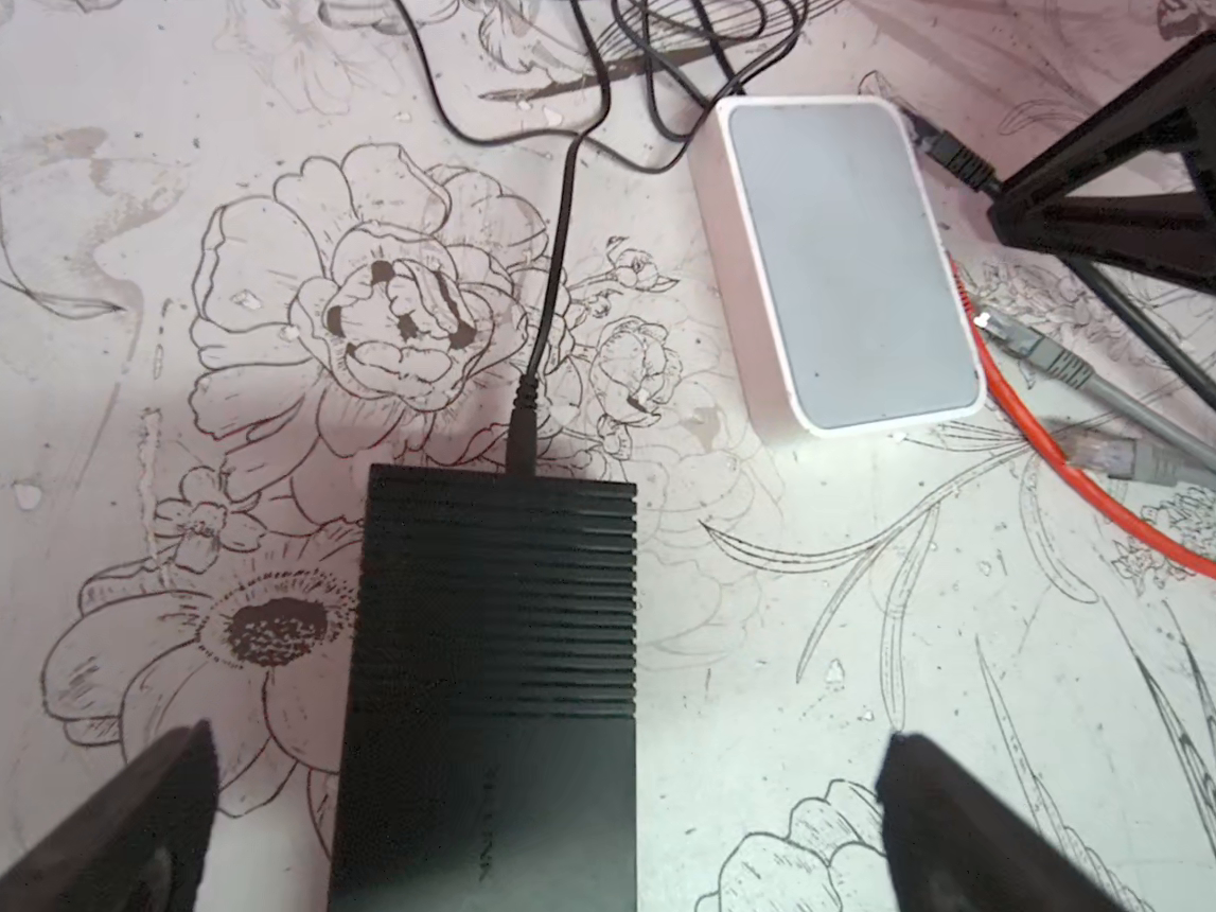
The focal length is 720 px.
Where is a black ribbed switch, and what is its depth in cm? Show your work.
Pixel: (493, 738)
Edges: (345, 742), (634, 742)
Apparent size = 634 − 345 = 289 px
Actual size ≈ 6.4 cm
Distance = focal length × actual size ÷ apparent size = 720 × 6.4 ÷ 289 = 15.9 cm
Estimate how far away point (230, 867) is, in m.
0.161
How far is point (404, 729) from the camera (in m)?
0.154
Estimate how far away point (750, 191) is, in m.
0.217
